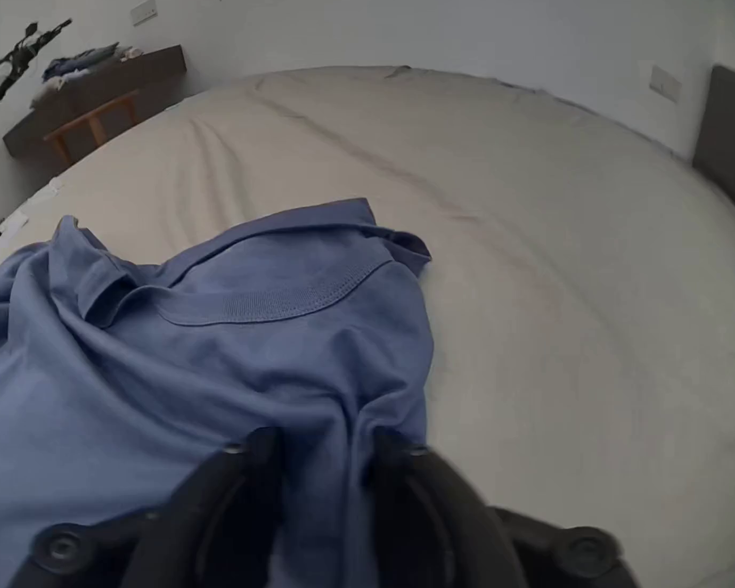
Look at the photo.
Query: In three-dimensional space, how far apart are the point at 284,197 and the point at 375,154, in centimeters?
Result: 11.9 centimeters
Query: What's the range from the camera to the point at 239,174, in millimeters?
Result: 274 millimeters
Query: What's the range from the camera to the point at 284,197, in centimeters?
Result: 23.6 centimeters
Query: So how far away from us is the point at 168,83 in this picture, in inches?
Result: 36.8 inches
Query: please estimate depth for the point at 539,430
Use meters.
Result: 0.113 meters
